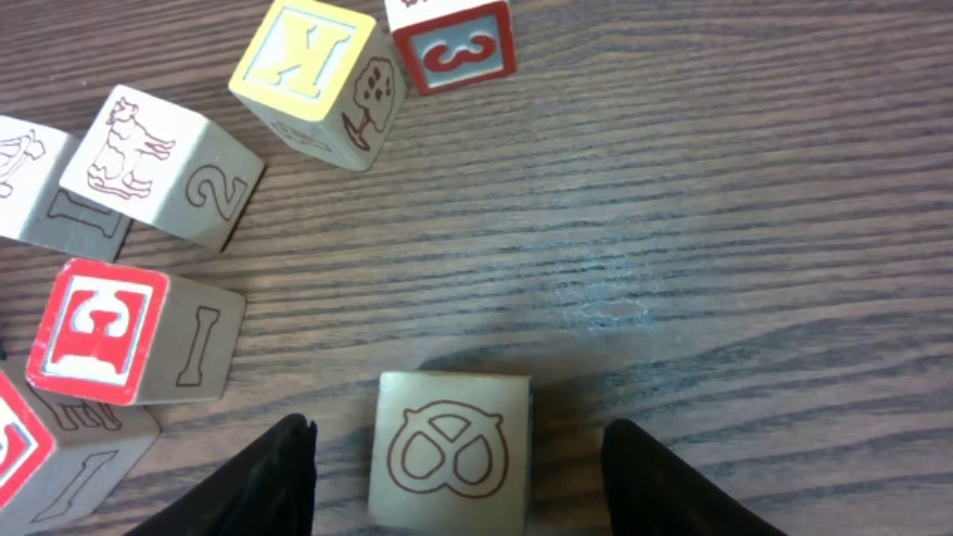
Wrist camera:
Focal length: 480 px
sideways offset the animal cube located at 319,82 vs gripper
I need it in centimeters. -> Left: 4 centimeters.
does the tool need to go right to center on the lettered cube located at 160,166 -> No.
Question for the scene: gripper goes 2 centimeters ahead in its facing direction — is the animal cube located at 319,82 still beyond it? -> Yes.
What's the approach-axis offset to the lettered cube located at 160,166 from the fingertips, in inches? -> 2 inches.
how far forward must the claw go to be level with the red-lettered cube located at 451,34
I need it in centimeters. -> 6 centimeters.
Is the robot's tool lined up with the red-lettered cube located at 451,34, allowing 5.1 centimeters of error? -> No.
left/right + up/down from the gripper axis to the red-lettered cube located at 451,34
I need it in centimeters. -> Left: 1 centimeter, then up: 7 centimeters.
